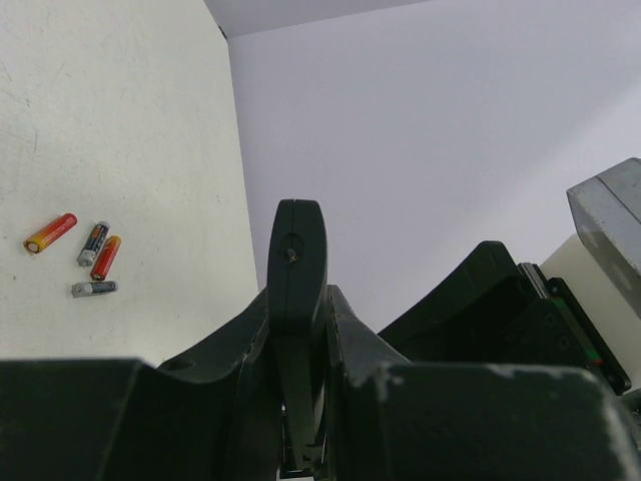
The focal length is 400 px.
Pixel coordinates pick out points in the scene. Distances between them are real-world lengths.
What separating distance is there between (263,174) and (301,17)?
0.35 meters

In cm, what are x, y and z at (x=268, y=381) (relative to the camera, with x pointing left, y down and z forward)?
(1.1, 3.0, 8.8)

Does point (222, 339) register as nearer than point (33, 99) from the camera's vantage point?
Yes

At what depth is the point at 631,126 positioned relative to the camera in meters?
0.78

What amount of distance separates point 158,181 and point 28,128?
0.18 meters

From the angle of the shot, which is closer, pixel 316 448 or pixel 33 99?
pixel 316 448

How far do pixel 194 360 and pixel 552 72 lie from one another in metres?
0.97

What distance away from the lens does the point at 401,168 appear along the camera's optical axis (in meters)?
0.83

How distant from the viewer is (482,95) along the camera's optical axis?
821mm

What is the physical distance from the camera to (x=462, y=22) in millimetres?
835

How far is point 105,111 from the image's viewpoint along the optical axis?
1.171 ft

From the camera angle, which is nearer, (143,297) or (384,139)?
(143,297)

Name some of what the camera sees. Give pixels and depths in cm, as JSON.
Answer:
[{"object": "slim black remote control", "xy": [297, 251], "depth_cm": 8.9}]

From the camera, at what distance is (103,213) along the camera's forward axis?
33.3 centimetres

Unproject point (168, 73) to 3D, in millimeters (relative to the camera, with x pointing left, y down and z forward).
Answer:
(197, -225, 514)

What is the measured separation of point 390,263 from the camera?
0.82 metres

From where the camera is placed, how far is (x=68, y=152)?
0.984 ft

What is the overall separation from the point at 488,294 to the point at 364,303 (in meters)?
0.66
